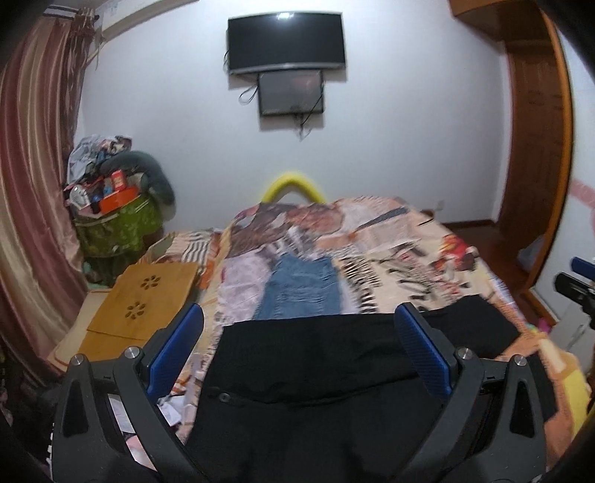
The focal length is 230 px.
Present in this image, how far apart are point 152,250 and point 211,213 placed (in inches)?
28.84

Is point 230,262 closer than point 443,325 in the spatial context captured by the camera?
No

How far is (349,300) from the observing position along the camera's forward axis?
520mm

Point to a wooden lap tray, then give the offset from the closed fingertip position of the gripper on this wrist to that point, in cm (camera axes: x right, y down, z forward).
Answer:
(145, 297), offset (-48.2, 14.8, 45.6)

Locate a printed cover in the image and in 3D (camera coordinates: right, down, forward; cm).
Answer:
(427, 260), at (38.4, 6.2, 60.1)

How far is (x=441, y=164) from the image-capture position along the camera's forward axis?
1539 millimetres

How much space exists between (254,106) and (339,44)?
69.6cm

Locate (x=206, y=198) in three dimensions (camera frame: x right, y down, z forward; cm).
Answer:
(-65.6, -29.0, 153.2)

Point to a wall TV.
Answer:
(286, 40)

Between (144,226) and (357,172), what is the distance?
1.516 meters

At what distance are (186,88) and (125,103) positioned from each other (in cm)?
54.1

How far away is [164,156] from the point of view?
1343mm

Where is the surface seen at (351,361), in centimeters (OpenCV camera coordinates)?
(8.6, 19.8, 32.5)

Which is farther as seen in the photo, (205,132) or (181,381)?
(205,132)

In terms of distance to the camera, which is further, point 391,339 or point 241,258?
point 241,258

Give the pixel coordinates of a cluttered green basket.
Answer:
[115,226]

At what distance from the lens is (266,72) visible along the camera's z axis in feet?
3.630

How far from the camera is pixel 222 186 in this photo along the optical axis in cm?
150.3

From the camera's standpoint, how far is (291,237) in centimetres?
74.3

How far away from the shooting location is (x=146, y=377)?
0.062m

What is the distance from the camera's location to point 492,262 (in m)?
1.334
